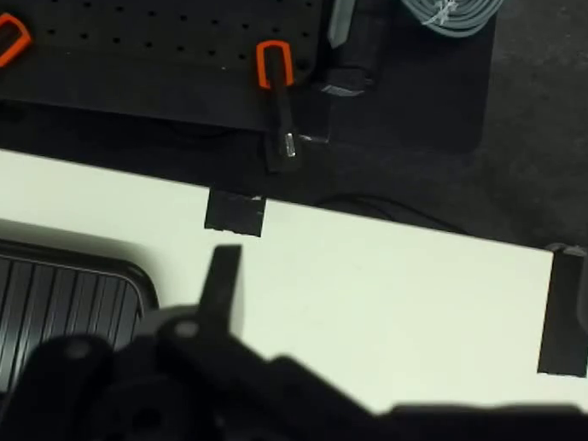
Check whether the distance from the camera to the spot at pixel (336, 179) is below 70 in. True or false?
True.
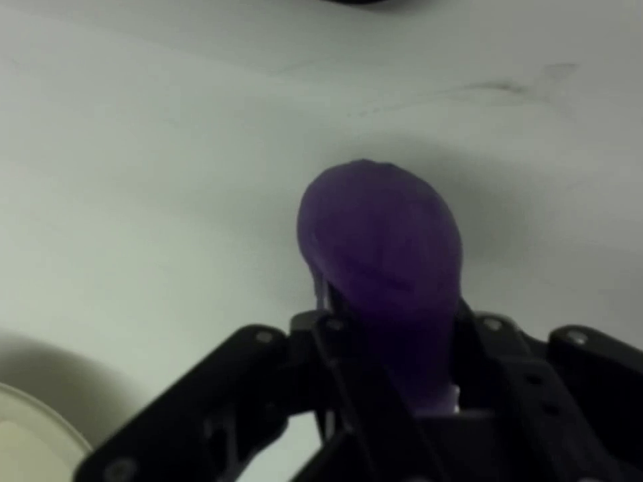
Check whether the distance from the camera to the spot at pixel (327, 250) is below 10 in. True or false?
True.
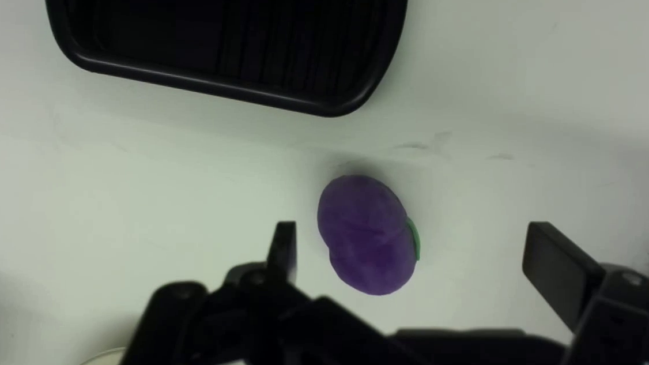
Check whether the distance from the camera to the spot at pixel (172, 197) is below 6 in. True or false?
False.
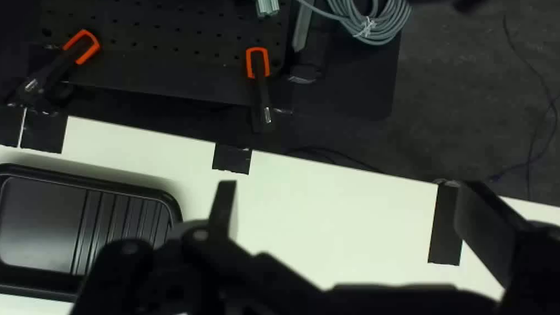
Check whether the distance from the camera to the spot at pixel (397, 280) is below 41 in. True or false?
True.
